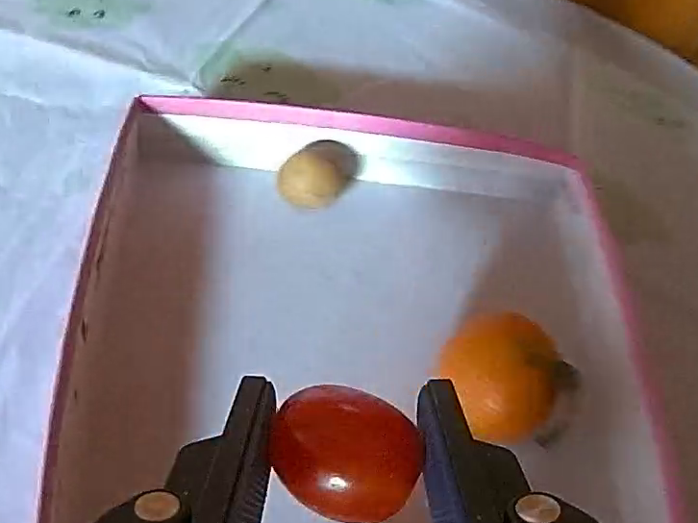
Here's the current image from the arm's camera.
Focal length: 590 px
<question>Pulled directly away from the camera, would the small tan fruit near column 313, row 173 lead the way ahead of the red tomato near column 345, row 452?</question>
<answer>Yes</answer>
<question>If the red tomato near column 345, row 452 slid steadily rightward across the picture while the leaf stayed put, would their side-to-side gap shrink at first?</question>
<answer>Yes</answer>
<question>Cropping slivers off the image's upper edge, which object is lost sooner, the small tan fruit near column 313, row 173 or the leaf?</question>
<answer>The small tan fruit</answer>
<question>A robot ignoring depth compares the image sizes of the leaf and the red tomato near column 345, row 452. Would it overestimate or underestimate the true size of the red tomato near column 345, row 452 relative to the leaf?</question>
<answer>Overestimate</answer>
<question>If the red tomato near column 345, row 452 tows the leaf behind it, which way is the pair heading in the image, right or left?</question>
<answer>Left</answer>
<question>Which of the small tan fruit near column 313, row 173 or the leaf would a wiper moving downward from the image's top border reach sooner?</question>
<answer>The small tan fruit</answer>
